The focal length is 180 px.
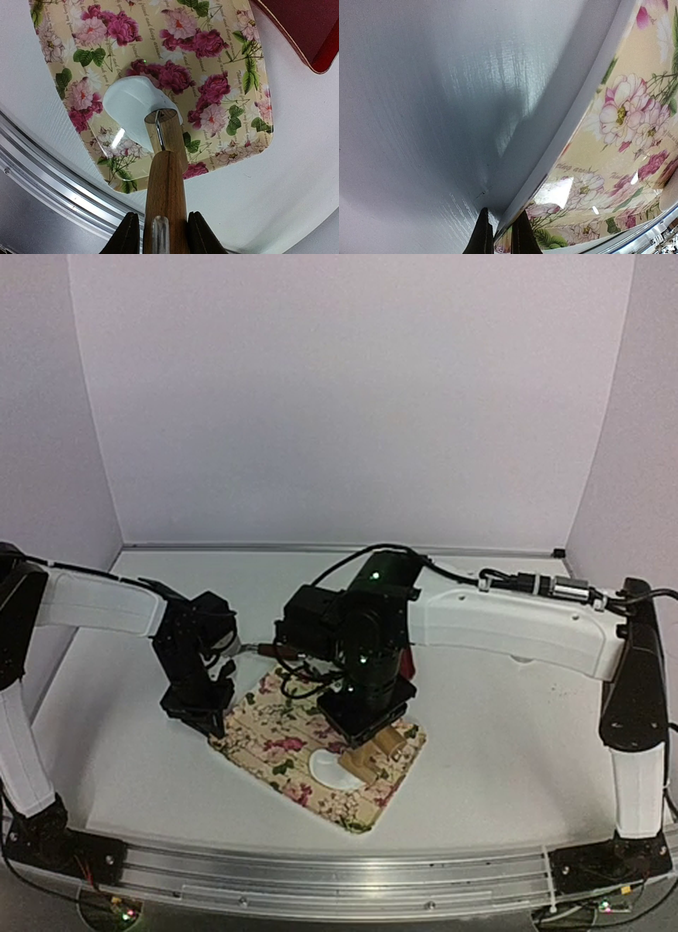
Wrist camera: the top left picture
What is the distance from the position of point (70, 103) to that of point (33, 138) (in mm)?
88

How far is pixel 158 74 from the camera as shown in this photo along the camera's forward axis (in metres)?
0.175

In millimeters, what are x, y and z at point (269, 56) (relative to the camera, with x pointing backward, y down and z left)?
(-174, -80, -117)

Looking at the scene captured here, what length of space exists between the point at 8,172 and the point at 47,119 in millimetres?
129

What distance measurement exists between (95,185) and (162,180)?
16.9 centimetres

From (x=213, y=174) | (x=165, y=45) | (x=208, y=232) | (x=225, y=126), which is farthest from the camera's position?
(x=213, y=174)

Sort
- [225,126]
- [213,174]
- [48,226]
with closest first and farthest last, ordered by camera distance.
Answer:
[225,126] < [213,174] < [48,226]

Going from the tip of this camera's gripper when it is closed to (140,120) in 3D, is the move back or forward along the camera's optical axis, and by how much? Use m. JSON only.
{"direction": "forward", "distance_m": 0.076}

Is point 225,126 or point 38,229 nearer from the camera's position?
point 225,126

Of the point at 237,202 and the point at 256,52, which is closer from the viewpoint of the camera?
the point at 256,52

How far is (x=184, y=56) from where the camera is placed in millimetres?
169

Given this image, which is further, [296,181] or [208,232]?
[296,181]

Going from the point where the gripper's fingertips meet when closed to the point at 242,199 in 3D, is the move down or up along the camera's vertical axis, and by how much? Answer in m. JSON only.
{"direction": "down", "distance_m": 0.063}

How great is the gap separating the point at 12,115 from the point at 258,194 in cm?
38.6

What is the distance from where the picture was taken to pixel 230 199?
25.4cm

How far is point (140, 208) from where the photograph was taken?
25.2 cm

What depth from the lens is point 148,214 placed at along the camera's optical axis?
0.283ft

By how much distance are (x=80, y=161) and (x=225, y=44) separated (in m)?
0.222

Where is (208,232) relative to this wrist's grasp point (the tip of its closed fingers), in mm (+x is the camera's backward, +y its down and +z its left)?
(22, -4, -17)

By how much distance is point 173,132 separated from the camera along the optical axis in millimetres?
146

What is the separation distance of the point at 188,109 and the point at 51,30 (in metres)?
0.175

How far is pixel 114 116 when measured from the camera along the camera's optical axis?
170mm

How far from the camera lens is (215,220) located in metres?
0.272

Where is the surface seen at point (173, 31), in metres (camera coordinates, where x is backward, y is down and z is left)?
(-0.159, -0.092, -0.008)

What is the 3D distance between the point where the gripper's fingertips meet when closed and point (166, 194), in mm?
15

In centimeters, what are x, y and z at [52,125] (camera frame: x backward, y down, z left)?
(-19.7, -0.2, 14.0)

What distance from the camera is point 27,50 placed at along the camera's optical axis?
0.159 metres
